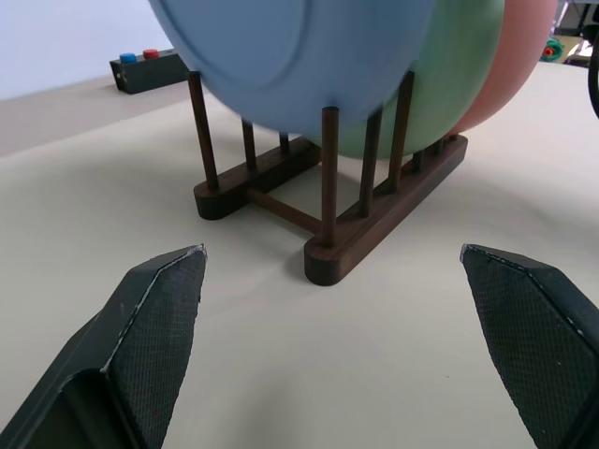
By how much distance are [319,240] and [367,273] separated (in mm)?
35

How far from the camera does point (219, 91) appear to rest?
219mm

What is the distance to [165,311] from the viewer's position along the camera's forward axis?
74mm

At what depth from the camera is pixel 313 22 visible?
0.478 ft

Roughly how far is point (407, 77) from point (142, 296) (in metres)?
0.197

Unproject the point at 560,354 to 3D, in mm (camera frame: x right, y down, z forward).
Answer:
(46, 23, 64)

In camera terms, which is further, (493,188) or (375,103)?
(493,188)

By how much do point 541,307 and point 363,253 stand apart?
15.8cm

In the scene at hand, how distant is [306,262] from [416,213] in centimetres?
10.5

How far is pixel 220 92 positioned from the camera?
0.219m

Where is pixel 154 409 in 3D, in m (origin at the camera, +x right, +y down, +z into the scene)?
(-0.027, 0.034, 0.068)

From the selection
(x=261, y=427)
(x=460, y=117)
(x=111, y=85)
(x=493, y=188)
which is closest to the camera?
(x=261, y=427)

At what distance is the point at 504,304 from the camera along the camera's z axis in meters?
0.082

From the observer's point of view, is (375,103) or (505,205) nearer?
(375,103)

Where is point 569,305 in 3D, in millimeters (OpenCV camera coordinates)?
(48, 14, 65)

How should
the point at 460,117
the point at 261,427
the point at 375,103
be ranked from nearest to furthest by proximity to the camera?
1. the point at 261,427
2. the point at 375,103
3. the point at 460,117

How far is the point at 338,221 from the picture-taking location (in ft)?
0.761

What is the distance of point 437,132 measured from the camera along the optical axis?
24.1cm

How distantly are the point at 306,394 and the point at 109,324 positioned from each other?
11.2 centimetres

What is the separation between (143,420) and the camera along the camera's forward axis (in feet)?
0.209

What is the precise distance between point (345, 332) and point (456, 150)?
0.677 feet

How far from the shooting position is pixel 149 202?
0.283 m

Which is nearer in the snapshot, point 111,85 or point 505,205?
point 505,205
